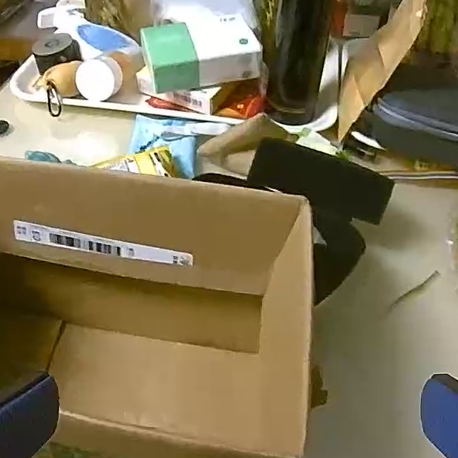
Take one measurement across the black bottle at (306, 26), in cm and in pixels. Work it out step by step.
True size ≈ 6.5 cm
Opposite edges: (275, 19), (332, 33)
Size in the image = √((332 − 275)² + (33 − 19)²) = 59 px
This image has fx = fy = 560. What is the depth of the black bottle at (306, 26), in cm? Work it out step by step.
Depth = focal length × true size ÷ size in the image = 560 × 6.5 ÷ 59 = 61.7 cm
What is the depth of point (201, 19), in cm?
66.3
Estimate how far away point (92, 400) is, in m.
0.396
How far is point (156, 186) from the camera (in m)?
0.335
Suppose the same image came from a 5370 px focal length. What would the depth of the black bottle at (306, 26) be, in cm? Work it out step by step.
Depth = focal length × true size ÷ size in the image = 5370 × 6.5 ÷ 59 = 591.6 cm
